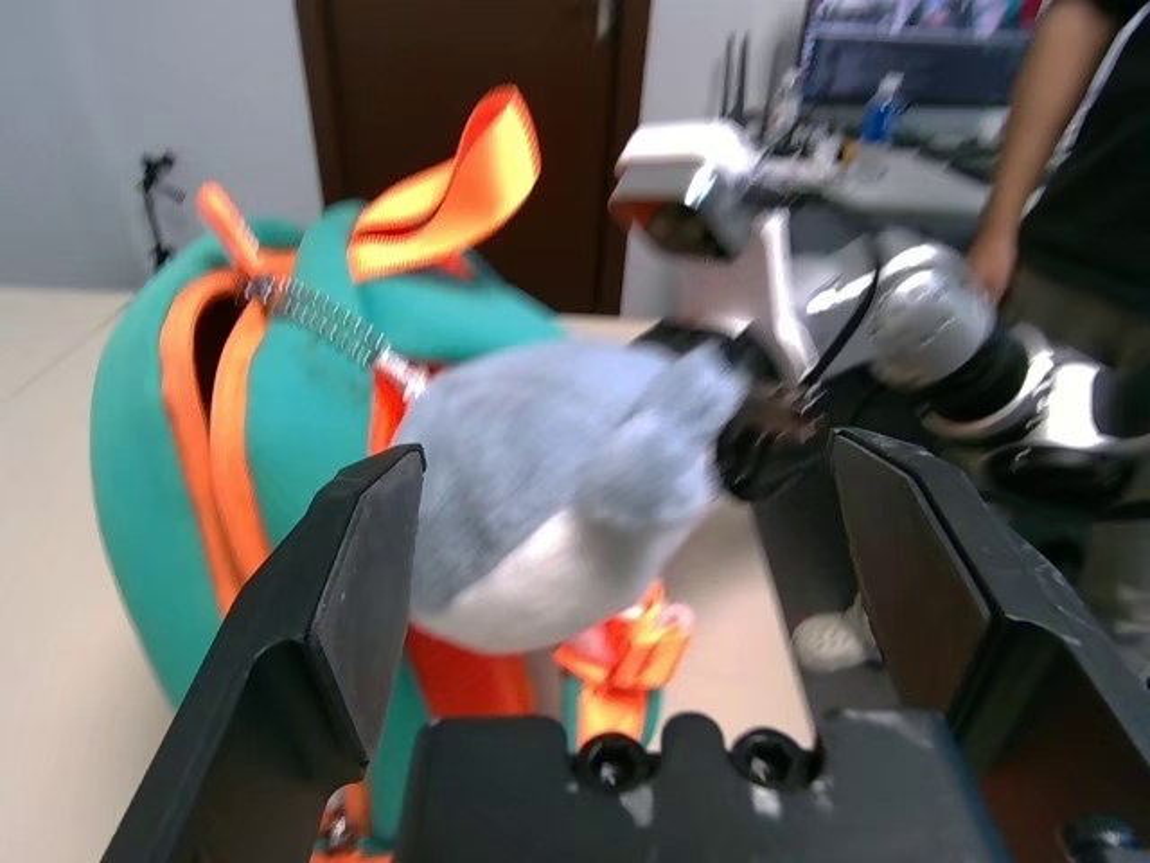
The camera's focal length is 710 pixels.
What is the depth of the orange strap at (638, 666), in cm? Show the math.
Physical size ≈ 4.5 cm
Opposite edges: (579, 706), (689, 633)
Apparent size = √((689 - 579)² + (706 - 633)²) = 132 px
Depth = focal length × physical size / apparent size = 710 × 4.5 / 132 = 24.2 cm
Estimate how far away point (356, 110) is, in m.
2.037
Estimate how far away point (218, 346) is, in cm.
20.4
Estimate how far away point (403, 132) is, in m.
2.069
